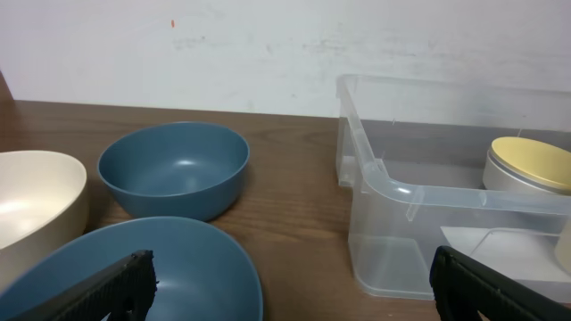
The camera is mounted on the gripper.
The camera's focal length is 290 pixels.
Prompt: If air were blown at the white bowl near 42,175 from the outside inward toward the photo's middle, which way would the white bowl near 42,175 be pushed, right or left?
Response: right

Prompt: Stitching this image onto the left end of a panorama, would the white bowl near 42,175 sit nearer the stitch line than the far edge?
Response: no

